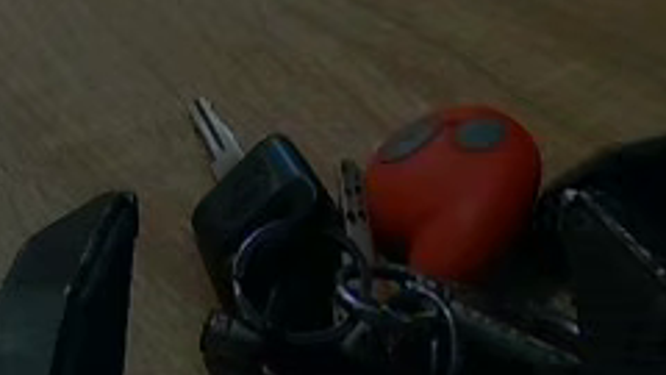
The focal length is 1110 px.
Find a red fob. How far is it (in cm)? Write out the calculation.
Pixel: (453, 179)
Edge pixels: (386, 142), (520, 231)
Size in pixels = sqrt((520 - 386)**2 + (231 - 142)**2) = 161 px
Real size ~ 3.7 cm
Depth = focal length * real size / size in pixels = 1110 * 3.7 / 161 = 25.5 cm
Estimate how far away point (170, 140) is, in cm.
27.8
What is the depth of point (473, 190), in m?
0.242
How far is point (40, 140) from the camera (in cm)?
27.2
